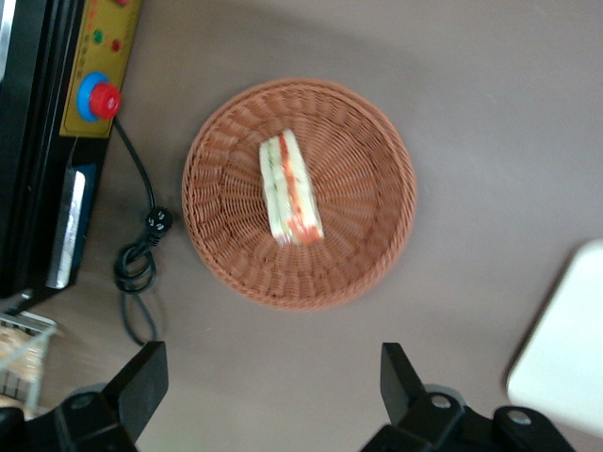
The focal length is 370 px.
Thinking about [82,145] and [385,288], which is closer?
[82,145]

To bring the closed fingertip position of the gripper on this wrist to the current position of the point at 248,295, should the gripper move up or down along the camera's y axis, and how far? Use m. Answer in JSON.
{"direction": "down", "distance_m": 0.033}

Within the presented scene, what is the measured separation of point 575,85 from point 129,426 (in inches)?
23.22

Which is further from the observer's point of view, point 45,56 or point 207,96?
point 207,96

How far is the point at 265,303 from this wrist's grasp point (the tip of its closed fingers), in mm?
331

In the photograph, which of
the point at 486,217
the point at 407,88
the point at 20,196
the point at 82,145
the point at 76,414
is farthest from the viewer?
the point at 486,217

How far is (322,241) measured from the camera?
51.2 cm

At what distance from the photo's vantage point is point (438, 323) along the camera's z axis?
54.4 centimetres

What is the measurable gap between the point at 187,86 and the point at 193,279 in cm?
27.3

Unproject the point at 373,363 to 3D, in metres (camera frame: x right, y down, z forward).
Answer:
(0.107, 0.206, 0.563)

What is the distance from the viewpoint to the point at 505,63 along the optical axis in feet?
1.52

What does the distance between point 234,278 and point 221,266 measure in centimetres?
2.3

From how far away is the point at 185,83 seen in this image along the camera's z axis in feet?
1.60

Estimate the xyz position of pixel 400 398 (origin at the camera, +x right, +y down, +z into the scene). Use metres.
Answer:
(0.031, 0.053, 0.116)

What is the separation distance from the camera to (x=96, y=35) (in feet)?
1.31

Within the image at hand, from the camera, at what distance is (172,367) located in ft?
1.91

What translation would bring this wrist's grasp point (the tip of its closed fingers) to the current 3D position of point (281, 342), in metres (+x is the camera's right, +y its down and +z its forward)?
(-0.023, 0.119, 0.399)

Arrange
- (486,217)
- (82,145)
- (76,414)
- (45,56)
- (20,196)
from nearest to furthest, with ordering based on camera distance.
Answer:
(76,414) → (45,56) → (20,196) → (82,145) → (486,217)

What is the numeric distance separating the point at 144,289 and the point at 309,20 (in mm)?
436

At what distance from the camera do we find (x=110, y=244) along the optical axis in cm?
54.1

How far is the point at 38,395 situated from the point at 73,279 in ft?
0.78

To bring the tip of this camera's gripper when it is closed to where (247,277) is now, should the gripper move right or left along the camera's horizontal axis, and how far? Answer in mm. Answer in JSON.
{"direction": "left", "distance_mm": 65}

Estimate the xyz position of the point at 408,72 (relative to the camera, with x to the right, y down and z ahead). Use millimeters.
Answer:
(135, -205, 472)

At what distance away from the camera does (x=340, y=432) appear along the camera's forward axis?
0.59 metres

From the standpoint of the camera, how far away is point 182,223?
529 mm

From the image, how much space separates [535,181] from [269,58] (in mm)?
393

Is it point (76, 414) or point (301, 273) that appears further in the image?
point (301, 273)
